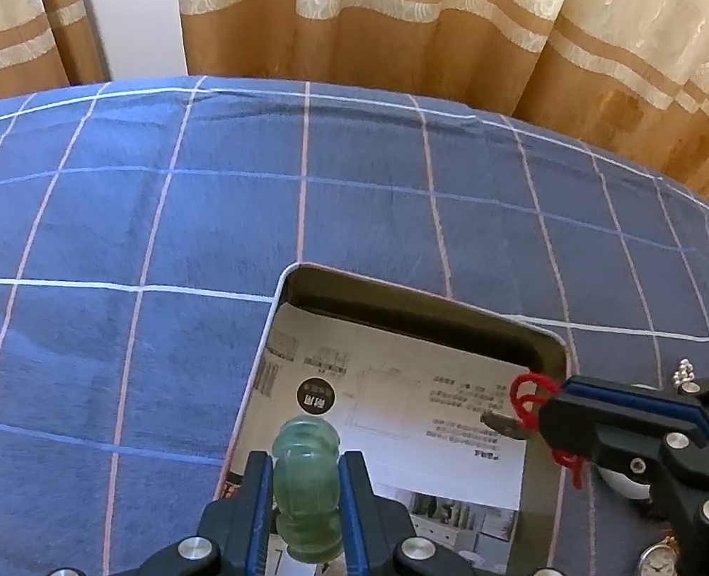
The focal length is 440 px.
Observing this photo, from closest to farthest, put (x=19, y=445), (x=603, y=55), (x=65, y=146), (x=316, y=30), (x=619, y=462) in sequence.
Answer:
(x=619, y=462), (x=19, y=445), (x=65, y=146), (x=316, y=30), (x=603, y=55)

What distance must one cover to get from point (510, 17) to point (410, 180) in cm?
49.1

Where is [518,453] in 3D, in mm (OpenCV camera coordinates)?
(93, 87, 216)

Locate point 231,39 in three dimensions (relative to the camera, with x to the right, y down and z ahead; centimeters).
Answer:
(-17.4, -39.2, 57.5)

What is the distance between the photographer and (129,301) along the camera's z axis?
0.728ft

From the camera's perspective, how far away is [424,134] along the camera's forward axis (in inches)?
12.71

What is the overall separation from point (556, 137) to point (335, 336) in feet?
0.978

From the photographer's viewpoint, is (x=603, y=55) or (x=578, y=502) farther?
(x=603, y=55)

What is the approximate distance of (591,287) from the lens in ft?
0.943

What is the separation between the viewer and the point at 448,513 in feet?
0.642

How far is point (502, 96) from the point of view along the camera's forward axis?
0.674 m

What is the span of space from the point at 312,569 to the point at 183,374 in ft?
0.386

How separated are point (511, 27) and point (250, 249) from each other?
1.959 feet

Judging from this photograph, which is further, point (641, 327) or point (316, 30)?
point (316, 30)

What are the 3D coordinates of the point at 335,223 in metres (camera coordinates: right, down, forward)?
(-0.011, -0.040, 0.271)

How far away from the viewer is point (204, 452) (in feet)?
0.624

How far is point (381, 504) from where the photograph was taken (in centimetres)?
9.1

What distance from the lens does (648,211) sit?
35.0 centimetres

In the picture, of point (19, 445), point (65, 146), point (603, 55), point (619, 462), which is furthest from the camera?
point (603, 55)

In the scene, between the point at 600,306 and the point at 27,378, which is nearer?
the point at 27,378

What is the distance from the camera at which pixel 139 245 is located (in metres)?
0.240

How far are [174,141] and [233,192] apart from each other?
70mm

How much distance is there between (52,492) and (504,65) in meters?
0.777
